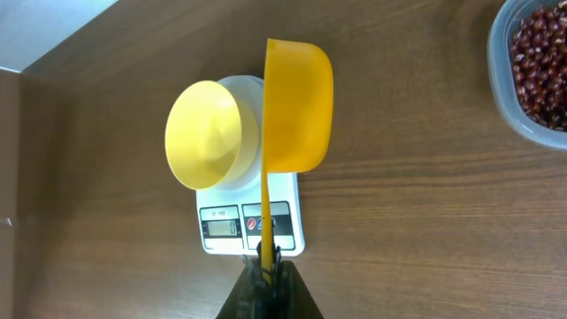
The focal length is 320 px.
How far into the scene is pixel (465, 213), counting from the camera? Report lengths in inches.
11.2 inches.

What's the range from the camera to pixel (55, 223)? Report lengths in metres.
0.712 metres.

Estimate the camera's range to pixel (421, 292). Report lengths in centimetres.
29.8 centimetres.

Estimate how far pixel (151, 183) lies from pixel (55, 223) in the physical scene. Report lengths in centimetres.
36.6 centimetres.

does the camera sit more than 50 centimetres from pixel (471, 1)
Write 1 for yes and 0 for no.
0

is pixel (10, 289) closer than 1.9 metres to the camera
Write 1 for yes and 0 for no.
1

